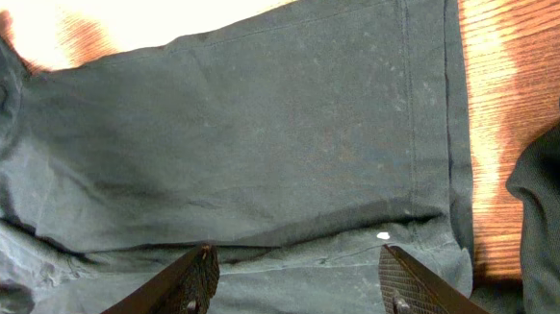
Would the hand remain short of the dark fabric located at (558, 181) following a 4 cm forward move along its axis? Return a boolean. True
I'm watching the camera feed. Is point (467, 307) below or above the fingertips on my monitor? Below
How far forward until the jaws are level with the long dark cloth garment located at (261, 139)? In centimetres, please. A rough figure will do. 15
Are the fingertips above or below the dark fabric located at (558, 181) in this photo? Below
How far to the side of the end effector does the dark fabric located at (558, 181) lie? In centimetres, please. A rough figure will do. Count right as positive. +14
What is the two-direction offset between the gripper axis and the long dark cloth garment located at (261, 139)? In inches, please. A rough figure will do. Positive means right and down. [-1, +1]
